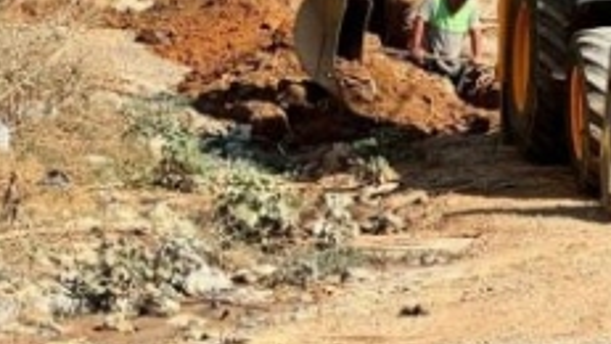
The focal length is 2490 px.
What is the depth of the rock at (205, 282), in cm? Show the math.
Edge pixels: (183, 289), (230, 277)
Physical span: about 22.8 cm
Span in the image = sqrt((230 - 183)^2 + (289 - 277)^2) = 49 px
Distance from the camera = focal length * physical span / span in the image = 2490 * 22.8 / 49 = 1158.6 cm
